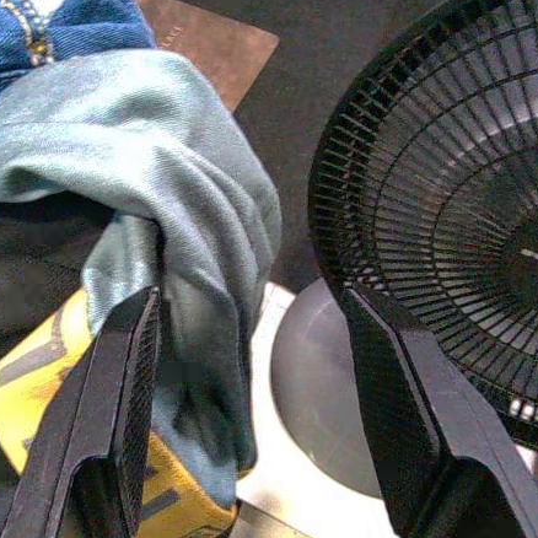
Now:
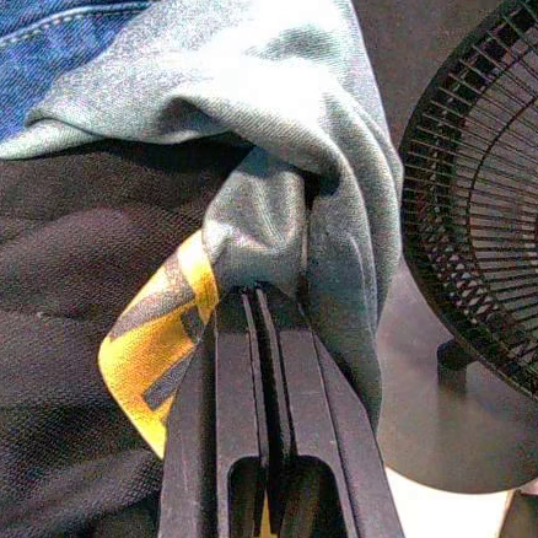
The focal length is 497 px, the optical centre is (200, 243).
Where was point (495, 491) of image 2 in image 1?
hidden
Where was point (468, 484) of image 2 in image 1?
hidden
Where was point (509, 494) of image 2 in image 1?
hidden
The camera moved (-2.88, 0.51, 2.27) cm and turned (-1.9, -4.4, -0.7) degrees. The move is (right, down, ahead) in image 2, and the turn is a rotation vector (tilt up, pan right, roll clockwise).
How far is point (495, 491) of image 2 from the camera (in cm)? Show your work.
Match in image 1: hidden, so can't triangulate
Depth by eye ≈ 61.1 cm
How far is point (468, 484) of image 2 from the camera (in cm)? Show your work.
Match in image 1: hidden, so can't triangulate
Depth by eye ≈ 61.4 cm
